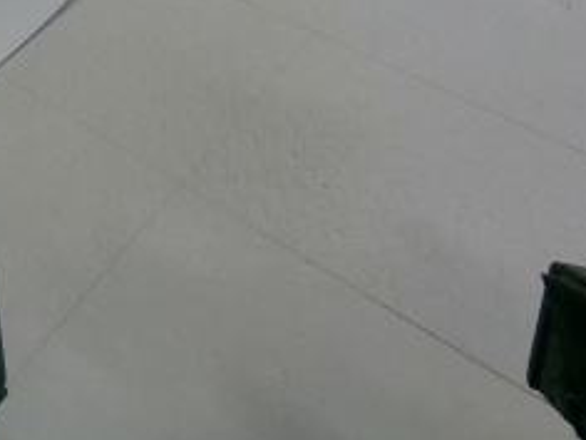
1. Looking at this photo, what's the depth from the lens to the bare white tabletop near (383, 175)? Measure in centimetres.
The camera is 20.2 cm from the bare white tabletop near (383, 175).
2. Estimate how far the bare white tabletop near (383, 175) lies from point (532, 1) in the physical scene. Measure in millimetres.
roughly 115 mm
